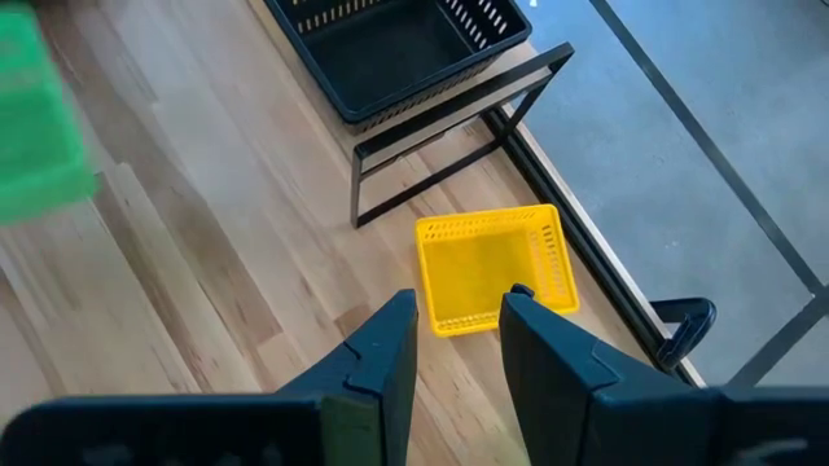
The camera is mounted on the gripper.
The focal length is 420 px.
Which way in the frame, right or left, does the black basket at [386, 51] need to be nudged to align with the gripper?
right
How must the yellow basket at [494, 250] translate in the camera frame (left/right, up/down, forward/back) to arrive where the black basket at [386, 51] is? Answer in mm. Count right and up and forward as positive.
(-110, +170, -127)
